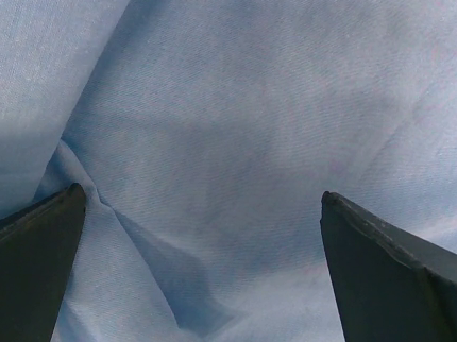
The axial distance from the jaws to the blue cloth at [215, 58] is three centimetres.
